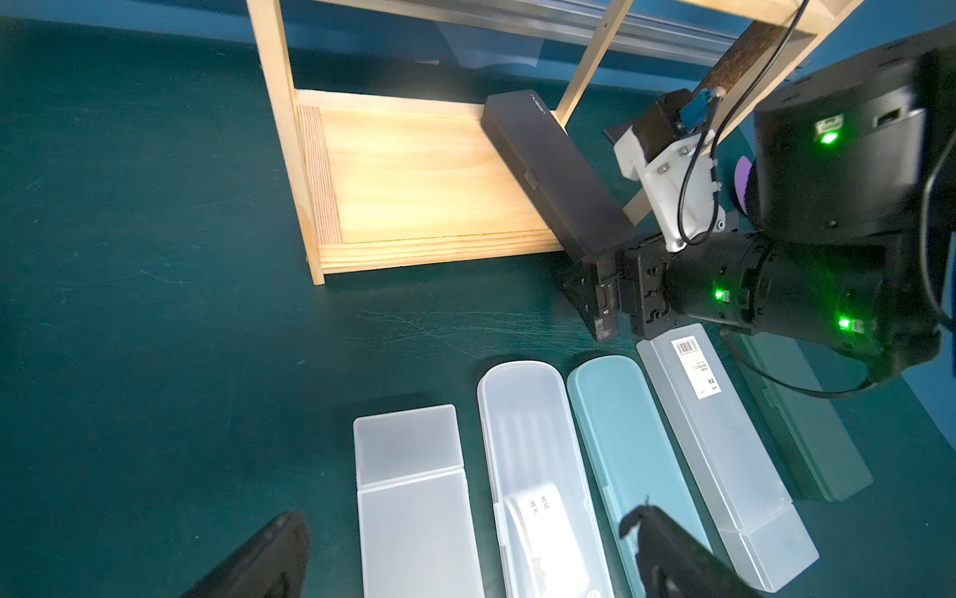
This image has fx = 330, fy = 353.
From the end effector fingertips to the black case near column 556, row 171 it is 12in.
